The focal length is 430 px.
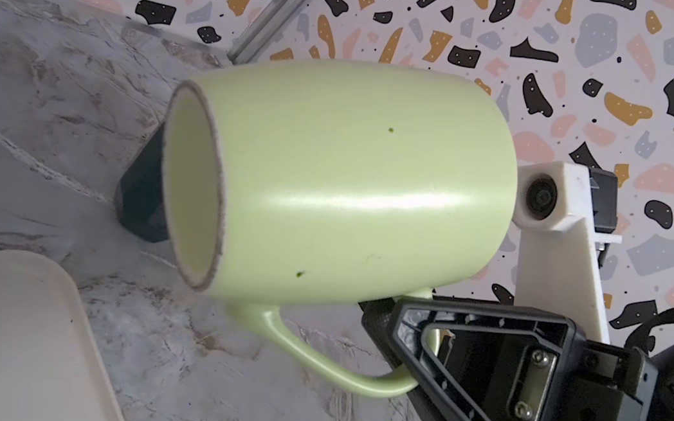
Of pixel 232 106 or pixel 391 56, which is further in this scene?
pixel 391 56

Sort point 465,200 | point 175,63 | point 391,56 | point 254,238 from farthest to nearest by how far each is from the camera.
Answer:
point 391,56, point 175,63, point 465,200, point 254,238

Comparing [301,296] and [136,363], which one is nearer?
[301,296]

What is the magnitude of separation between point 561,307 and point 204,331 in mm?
316

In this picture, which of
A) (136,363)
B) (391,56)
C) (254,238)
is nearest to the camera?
(254,238)

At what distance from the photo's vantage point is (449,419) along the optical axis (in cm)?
16.7

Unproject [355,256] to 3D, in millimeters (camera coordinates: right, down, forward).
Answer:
(6, 13, 122)

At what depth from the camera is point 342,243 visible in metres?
0.119

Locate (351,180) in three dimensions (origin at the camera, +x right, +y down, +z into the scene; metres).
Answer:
(0.004, -0.007, 0.117)

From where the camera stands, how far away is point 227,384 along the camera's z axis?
1.302 ft

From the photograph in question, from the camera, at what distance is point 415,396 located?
0.179m

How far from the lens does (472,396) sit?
18.6cm

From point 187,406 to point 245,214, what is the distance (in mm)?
309

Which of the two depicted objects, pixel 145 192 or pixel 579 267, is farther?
pixel 145 192

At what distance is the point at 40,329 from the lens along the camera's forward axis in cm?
30.7

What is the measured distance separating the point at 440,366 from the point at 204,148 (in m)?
0.111

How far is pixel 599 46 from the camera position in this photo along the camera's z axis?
0.540 m

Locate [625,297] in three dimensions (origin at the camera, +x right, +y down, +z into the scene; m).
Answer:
(0.387, 0.110, 0.551)

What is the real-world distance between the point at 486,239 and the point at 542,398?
0.240 ft

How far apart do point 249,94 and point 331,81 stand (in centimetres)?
2.5

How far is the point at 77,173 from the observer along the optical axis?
1.294 ft

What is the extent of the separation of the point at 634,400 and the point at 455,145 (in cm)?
12.3

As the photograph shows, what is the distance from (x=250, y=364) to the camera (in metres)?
0.427
